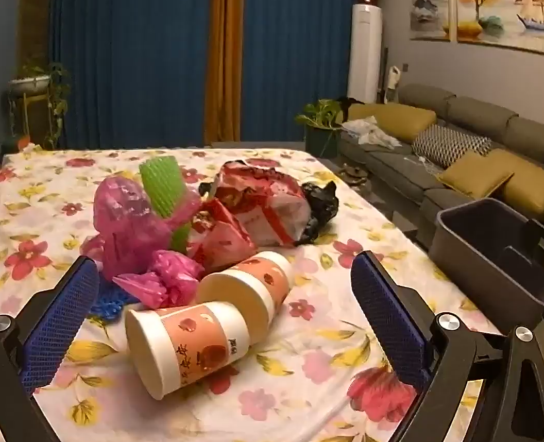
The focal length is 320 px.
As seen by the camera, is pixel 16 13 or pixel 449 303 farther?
pixel 16 13

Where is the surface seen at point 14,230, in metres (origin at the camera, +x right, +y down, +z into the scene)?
(-0.372, 0.031, 0.349)

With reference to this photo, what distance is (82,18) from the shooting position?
2184 millimetres

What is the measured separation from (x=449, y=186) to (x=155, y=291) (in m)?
1.906

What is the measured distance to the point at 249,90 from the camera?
306.9cm

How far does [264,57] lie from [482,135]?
2255 mm

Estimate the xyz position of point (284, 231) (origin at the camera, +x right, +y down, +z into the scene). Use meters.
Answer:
(0.016, 0.014, 0.416)

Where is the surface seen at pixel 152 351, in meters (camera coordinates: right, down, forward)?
(-0.073, 0.087, 0.181)

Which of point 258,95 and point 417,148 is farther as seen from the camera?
point 258,95

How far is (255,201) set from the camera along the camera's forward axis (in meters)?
0.402

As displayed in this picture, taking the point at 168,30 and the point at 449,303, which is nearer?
the point at 449,303

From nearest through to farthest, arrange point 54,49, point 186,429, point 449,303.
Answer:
point 186,429, point 449,303, point 54,49

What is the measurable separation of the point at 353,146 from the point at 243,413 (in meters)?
2.362

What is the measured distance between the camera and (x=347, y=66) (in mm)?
3223

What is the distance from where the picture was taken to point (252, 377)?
0.241 m

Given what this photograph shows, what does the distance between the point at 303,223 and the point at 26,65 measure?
89.80 inches

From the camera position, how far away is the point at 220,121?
312.9 centimetres

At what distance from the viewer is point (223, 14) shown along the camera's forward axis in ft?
8.580

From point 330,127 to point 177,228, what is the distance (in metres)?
1.236

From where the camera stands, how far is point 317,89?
3257 millimetres

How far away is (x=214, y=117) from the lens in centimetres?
308.8

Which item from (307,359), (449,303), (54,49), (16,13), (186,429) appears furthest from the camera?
(54,49)

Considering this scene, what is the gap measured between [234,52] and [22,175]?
2.826m
